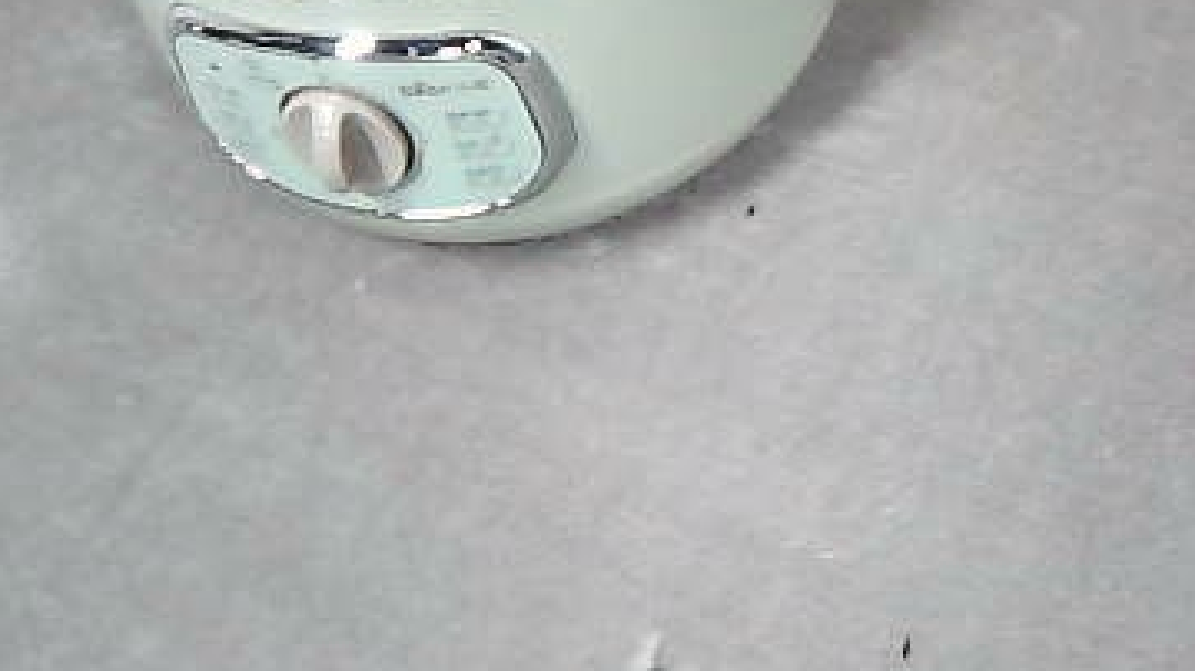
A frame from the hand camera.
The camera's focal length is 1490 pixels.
[request] For the log: distance between the pot at pixel (522, 84) and the knob at pixel (343, 134), in cm? Just the number.
[reply] 5.5
[request] What's the camera's distance to the pot at pixel (522, 84), in cm? Just the number.
[reply] 42.6
[request] The knob at pixel (343, 134) width, in cm? Just the number.
[reply] 3.9
[request] In this picture, how far from the camera is the knob at pixel (343, 134), in cm? Just the number.
[reply] 43.5
